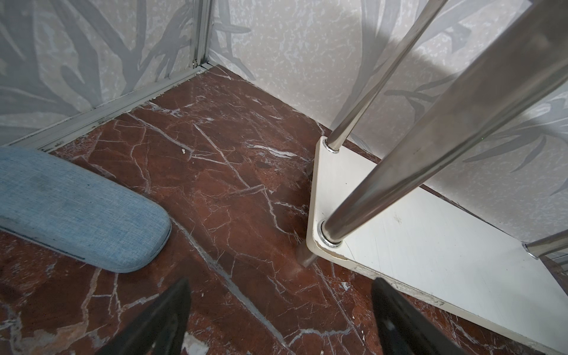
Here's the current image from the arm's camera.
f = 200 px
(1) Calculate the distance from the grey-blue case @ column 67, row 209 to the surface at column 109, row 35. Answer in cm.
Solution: 28.5
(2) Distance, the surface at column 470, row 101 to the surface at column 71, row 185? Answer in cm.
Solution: 29.4
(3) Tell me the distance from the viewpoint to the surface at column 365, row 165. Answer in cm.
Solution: 34.0
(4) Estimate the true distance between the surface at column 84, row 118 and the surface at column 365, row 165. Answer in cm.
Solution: 45.5
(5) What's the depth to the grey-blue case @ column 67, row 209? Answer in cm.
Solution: 15.9
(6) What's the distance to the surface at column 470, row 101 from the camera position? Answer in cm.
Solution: 10.9
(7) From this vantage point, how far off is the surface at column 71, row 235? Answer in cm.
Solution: 15.3
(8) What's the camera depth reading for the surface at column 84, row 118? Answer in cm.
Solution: 30.9
